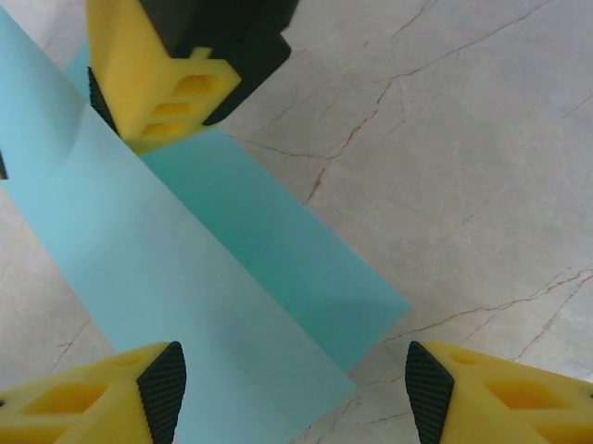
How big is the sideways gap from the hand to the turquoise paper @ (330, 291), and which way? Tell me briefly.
Something like 1.3 cm right.
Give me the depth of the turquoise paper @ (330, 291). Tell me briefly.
About 12.5 cm from the camera.
